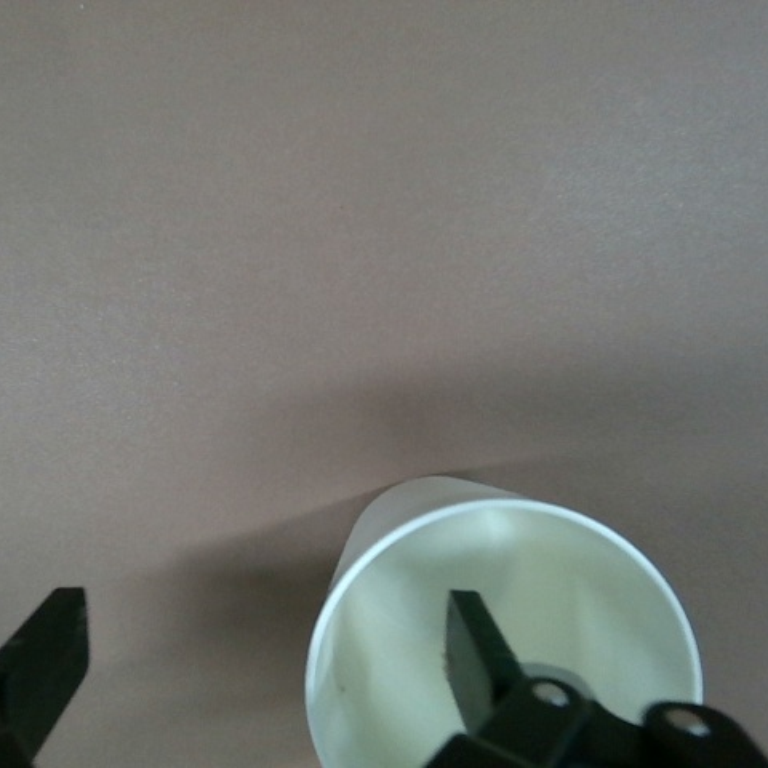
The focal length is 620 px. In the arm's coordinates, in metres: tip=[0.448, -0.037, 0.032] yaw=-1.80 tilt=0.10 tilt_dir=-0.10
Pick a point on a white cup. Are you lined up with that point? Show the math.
White cup: pixel (580, 604)
Where the gripper would land: (276, 581)
Error right in the picture ≈ 0.087 m
Error up in the picture ≈ 0.002 m
Picture right, in the arm's axes = (cos(yaw), sin(yaw)) = (cos(-1.80), sin(-1.80)) = (-0.227, -0.974)
Picture up, in the arm's axes = (-sin(yaw), cos(yaw)) = (0.974, -0.227)
Move = error right * picture right + error up * picture up = 0.087 * (-0.227, -0.974) + 0.002 * (0.974, -0.227) = (-0.018, -0.085) m
Goal = tip + move = (0.448, -0.037) + (-0.018, -0.085) = (0.430, -0.122) m
Distance to move = sqrt((-0.018)^2 + (-0.085)^2) = 0.087 m
Lined up (within 0.02 m)? 0.087 >= 0.02, so no
